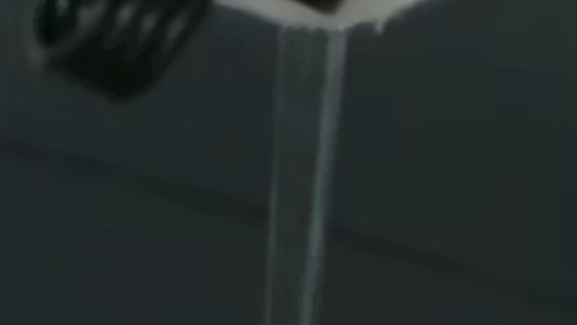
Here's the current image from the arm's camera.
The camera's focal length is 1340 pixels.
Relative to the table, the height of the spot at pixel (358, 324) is 0.0 in.
